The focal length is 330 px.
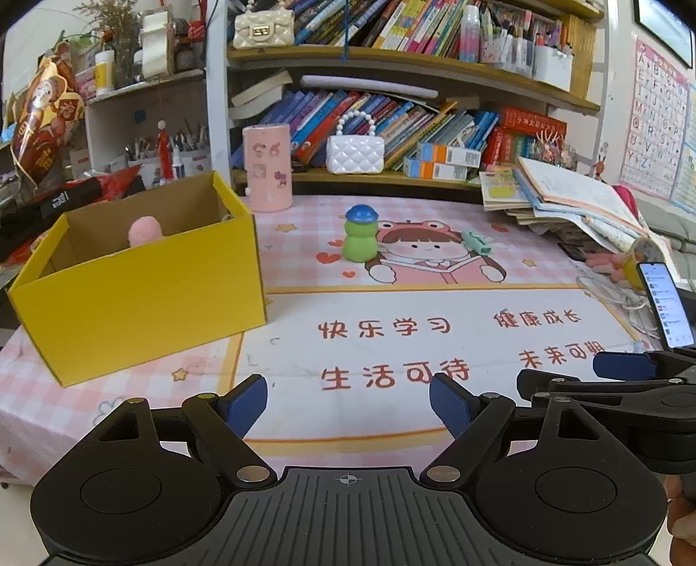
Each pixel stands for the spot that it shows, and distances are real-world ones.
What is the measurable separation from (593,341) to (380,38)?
711mm

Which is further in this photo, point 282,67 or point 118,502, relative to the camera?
point 282,67

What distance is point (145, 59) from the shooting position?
0.410 m

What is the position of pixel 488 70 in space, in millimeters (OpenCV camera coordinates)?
(302, -504, 533)

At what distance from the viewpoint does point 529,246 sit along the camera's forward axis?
0.527 m

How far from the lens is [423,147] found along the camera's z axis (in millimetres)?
661

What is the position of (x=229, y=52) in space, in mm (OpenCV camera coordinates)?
(-250, -512, 494)

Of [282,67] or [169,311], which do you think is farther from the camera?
[282,67]

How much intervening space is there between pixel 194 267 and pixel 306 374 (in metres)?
0.131

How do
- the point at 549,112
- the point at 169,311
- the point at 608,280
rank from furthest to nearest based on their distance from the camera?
the point at 549,112 > the point at 608,280 > the point at 169,311

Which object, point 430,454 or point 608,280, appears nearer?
point 430,454

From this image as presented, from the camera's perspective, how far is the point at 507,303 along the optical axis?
37.5 cm

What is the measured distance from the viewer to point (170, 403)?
234 mm

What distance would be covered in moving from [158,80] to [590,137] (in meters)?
1.213

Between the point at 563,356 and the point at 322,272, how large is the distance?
1.013 ft

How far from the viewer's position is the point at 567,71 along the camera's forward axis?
1.632ft

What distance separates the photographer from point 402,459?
21.3 cm

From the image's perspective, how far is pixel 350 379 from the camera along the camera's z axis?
27.3 cm

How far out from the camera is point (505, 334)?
327 mm

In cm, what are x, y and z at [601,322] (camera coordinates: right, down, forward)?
(34.3, 3.0, 34.8)

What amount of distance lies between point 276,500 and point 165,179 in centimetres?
76.0

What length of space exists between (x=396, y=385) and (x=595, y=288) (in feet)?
1.308

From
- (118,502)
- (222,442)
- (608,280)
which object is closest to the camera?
(118,502)
